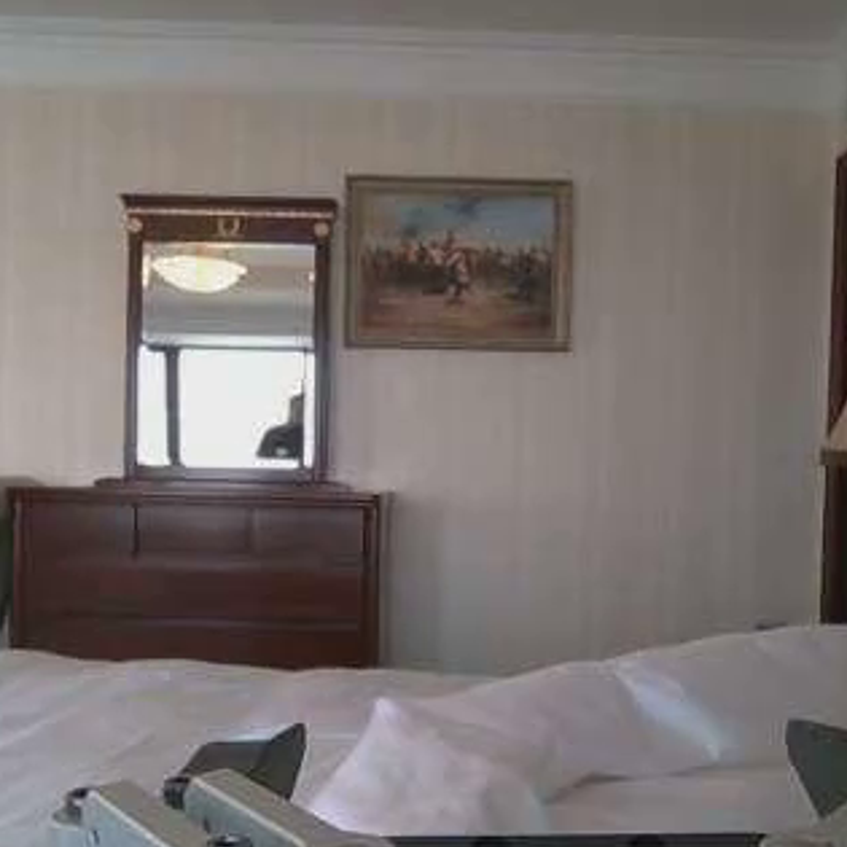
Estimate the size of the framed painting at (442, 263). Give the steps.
Actual size ≈ 78.4 cm
Edge pixels: (348, 263), (571, 263)
Apparent size = 571 - 348 = 223 px
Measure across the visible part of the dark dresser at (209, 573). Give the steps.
Actual size ≈ 112.1 cm
Edge pixels: (14, 566), (377, 580)
Apparent size = √((377 - 14)² + (580 - 566)²) = 363 px
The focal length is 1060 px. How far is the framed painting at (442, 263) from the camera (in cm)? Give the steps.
Distance from the camera = focal length × actual size / apparent size = 1060 × 78.4 / 223 = 372.7 cm
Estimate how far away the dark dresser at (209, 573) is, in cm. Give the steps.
Distance from the camera = focal length × actual size / apparent size = 1060 × 112.1 / 363 = 327.3 cm
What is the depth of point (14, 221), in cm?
368.0
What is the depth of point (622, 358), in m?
3.766
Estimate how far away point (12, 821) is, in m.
1.006
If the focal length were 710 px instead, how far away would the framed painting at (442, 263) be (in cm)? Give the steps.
Distance from the camera = focal length × actual size / apparent size = 710 × 78.4 / 223 = 249.6 cm
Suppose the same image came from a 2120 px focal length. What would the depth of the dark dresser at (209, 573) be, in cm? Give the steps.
Distance from the camera = focal length × actual size / apparent size = 2120 × 112.1 / 363 = 654.7 cm
